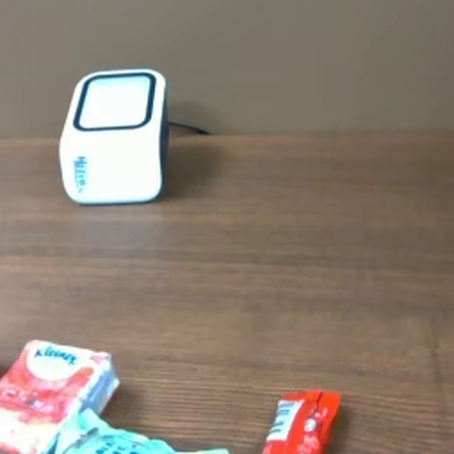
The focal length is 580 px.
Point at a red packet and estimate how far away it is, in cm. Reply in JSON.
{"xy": [294, 440], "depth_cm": 27.3}
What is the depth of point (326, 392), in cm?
31.0
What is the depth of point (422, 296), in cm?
37.9
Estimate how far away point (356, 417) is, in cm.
29.9
